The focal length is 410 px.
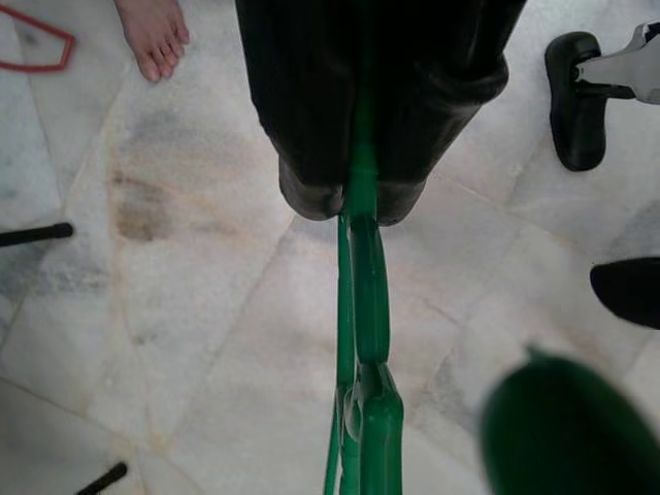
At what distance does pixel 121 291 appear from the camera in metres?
0.638

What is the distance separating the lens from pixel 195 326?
644mm

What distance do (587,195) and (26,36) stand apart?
844 mm

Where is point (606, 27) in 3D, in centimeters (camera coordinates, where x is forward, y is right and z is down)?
(57.2, 38.7, -31.6)

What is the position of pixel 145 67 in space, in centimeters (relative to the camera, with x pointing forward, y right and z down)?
(57.0, -25.7, -25.9)

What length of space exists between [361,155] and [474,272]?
593 mm

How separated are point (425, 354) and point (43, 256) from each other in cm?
61.1

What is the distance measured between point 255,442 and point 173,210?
0.393 meters

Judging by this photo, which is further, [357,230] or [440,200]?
[440,200]

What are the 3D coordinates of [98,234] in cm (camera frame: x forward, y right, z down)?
(62.5, -35.3, -2.9)

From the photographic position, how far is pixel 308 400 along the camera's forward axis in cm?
65.6

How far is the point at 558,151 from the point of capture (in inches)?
23.47

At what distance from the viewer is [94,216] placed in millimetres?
620

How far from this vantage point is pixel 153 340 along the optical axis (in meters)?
0.651

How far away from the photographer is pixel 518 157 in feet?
1.973

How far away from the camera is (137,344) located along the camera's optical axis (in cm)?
65.3

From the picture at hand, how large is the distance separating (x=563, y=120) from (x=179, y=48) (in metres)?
0.547

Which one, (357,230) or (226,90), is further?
(226,90)

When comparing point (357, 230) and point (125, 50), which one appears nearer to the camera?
point (357, 230)

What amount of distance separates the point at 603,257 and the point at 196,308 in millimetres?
630

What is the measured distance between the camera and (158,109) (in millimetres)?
594
